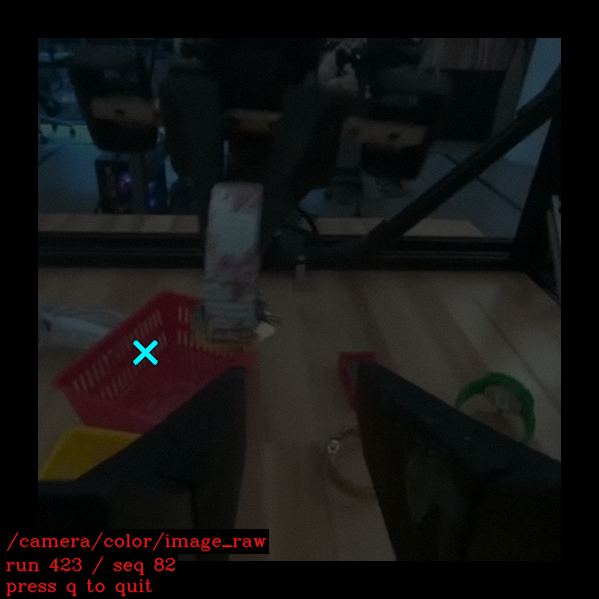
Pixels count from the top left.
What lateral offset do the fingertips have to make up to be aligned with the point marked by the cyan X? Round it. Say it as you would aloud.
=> Twelve centimetres to the left.
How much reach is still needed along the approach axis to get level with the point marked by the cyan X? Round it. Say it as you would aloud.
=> Twenty-nine centimetres.
